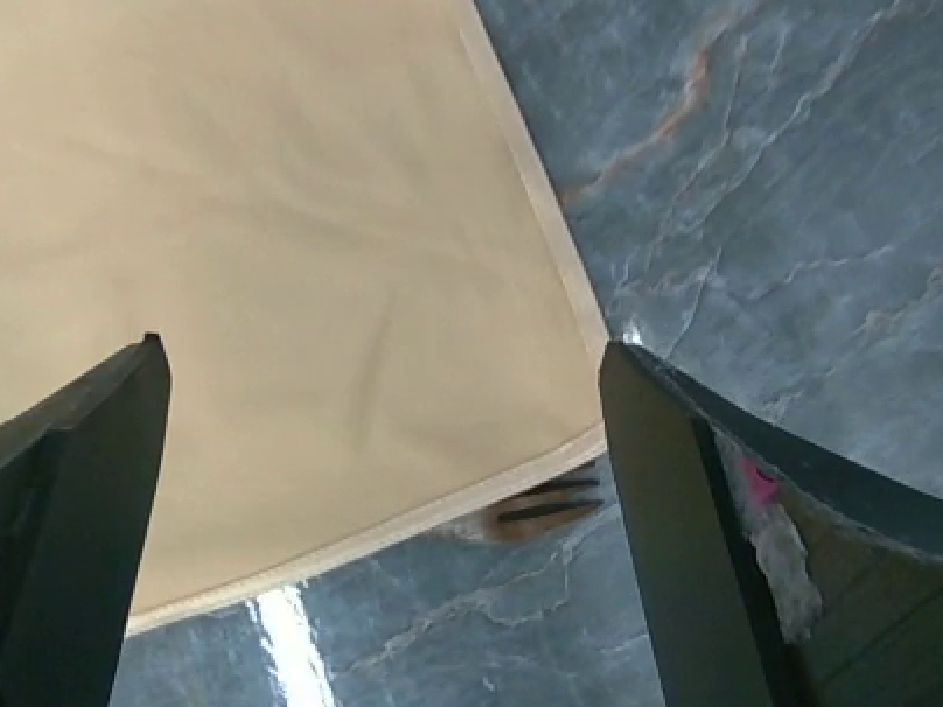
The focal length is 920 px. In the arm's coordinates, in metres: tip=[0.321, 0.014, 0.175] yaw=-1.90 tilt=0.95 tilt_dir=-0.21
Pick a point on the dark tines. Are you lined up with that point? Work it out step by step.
Dark tines: at (540, 509)
Where the gripper would land if lowered vertically: (470, 330)
Offset right in the image ≈ 0.023 m
Offset up in the image ≈ -0.060 m
Image right, in the arm's axes = (cos(yaw), sin(yaw)) = (cos(-1.90), sin(-1.90)) = (-0.323, -0.946)
Image up, in the arm's axes = (-sin(yaw), cos(yaw)) = (0.946, -0.323)
Move = offset right × image right + offset up × image up = 0.023 × (-0.323, -0.946) + (-0.060) × (0.946, -0.323) = (-0.064, -0.002) m
Target = tip + move = (0.321, 0.014) + (-0.064, -0.002) = (0.257, 0.012) m
Length of the move = √((-0.064)² + (-0.002)²) = 0.064 m
Lined up (within 0.02 m)? 0.064 ≥ 0.02, so no
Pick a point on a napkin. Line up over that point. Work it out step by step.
Napkin: at (52, 68)
Where the gripper would land if lowered vertically: (470, 330)
Offset right in the image ≈ -0.153 m
Offset up in the image ≈ 0.097 m
Image right, in the arm's axes = (cos(yaw), sin(yaw)) = (cos(-1.90), sin(-1.90)) = (-0.323, -0.946)
Image up, in the arm's axes = (-sin(yaw), cos(yaw)) = (0.946, -0.323)
Move = offset right × image right + offset up × image up = -0.153 × (-0.323, -0.946) + 0.097 × (0.946, -0.323) = (0.141, 0.113) m
Target = tip + move = (0.321, 0.014) + (0.141, 0.113) = (0.462, 0.127) m
Length of the move = √(0.141² + 0.113²) = 0.181 m
Lined up before the move (within 0.02 m)? 0.181 ≥ 0.02, so no
